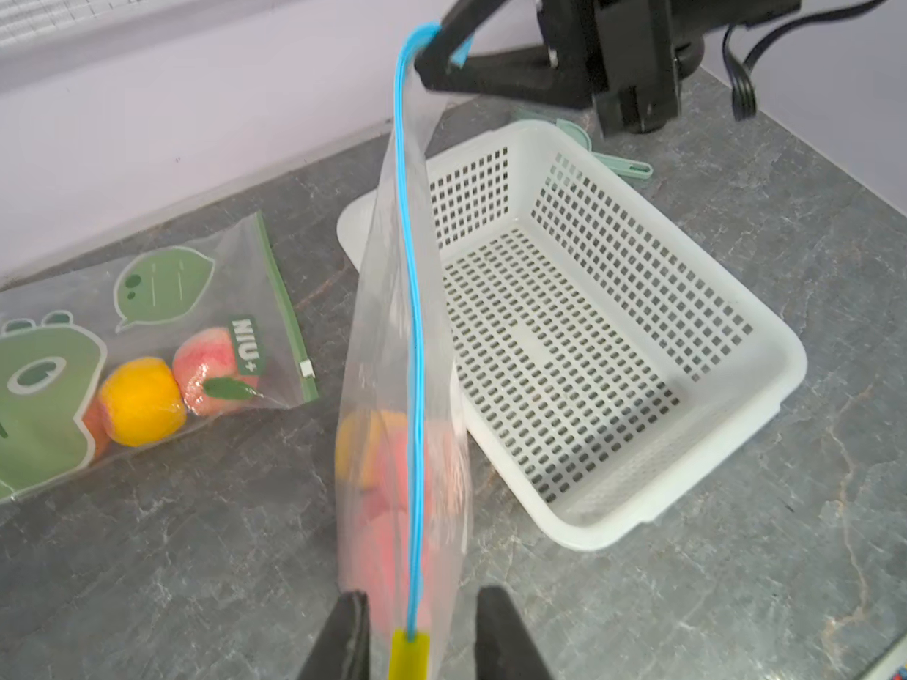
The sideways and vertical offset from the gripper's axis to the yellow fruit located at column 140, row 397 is 0.23m to the left and 0.15m down.
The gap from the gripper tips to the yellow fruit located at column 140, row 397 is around 0.40m.
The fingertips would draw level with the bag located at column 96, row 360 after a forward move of 0.32m.
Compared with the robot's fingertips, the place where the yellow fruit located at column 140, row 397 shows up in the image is higher.
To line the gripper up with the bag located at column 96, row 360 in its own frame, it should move 0.28m to the left and 0.13m down.
